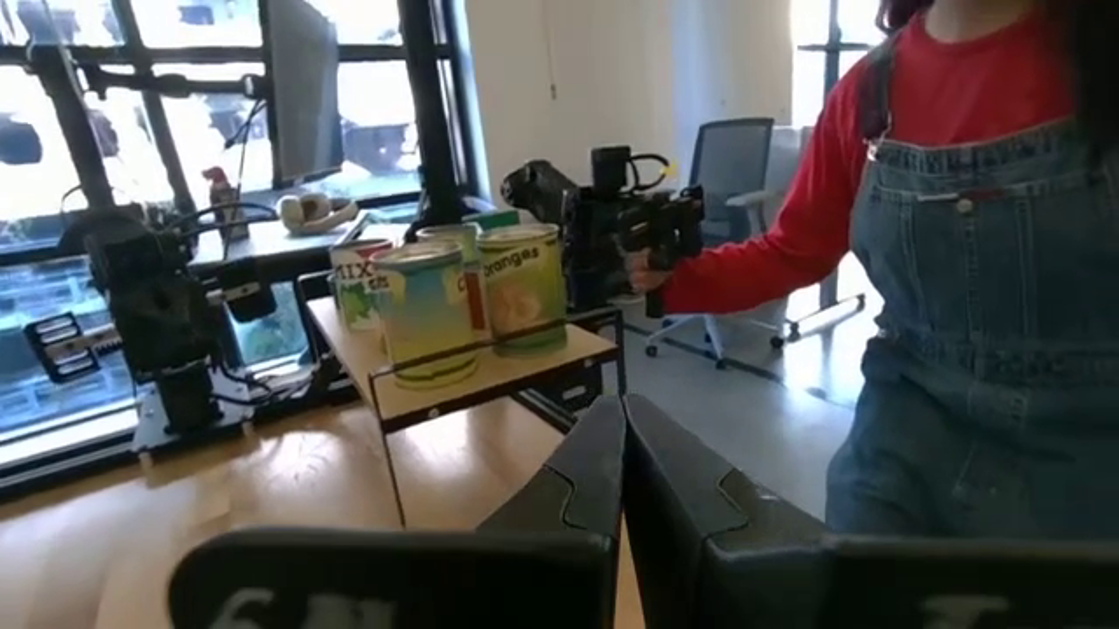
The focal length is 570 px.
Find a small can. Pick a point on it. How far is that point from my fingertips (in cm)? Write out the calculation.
Where the fingertips would meet: pixel (617, 419), depth ≈ 11.0 cm
Small can: pixel (352, 255), depth ≈ 55.2 cm
Forward = object depth - fingertip depth = 55.2 - 11.0 = 44.2 cm
Right of the fingertips ≈ -21.8 cm
Down from the fingertips ≈ -8.2 cm
Distance = √(forward² + right² + down²) = √(44.2² + (-21.8)² + (-8.2)²) = 50.0 cm
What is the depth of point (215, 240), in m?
1.278
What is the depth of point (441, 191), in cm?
76.7
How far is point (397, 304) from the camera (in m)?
0.406
